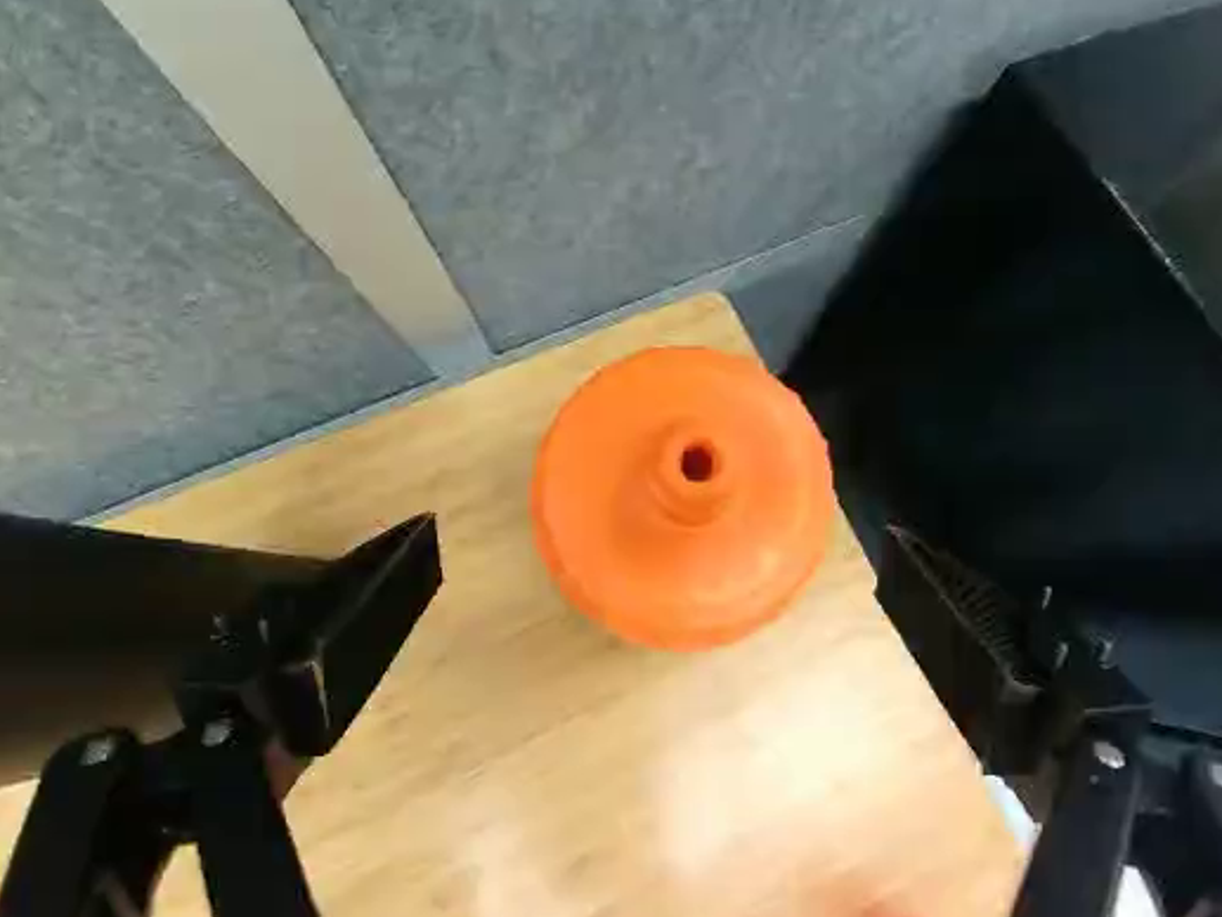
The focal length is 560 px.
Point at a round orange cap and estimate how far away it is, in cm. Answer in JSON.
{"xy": [684, 509], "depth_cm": 10.8}
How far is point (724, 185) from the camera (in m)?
0.321
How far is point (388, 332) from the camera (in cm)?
31.0
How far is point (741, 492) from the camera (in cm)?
11.2
